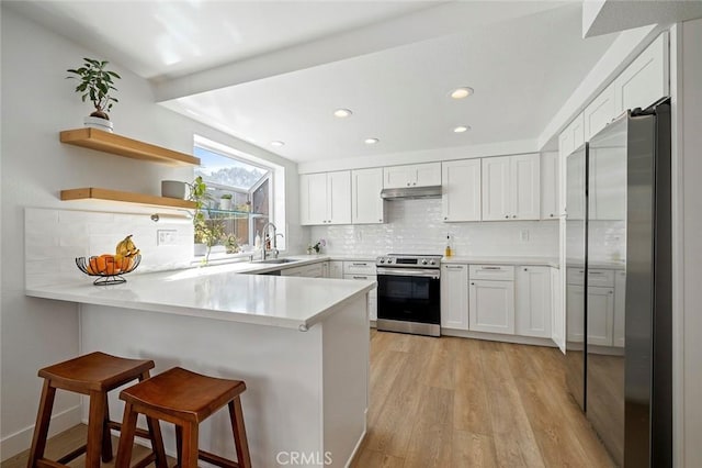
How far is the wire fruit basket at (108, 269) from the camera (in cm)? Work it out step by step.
Edges: (75, 264), (140, 261)
Real span ≈ 39.6 cm
Apparent span = √((140 - 75)² + (264 - 261)²) = 65 px
Focal length ≈ 300 px
Depth = focal length · real span / apparent span = 300 · 39.6 / 65 = 182.8 cm
